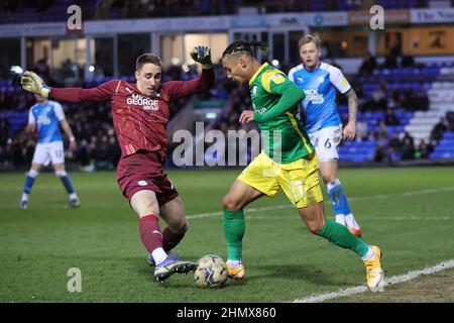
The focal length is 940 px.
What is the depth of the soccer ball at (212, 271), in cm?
848.4
